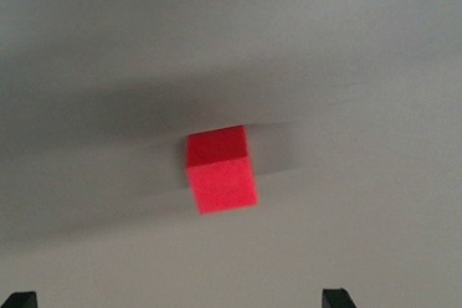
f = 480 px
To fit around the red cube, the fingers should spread 0.036 meters.
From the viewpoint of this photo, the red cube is 0.266 meters away.
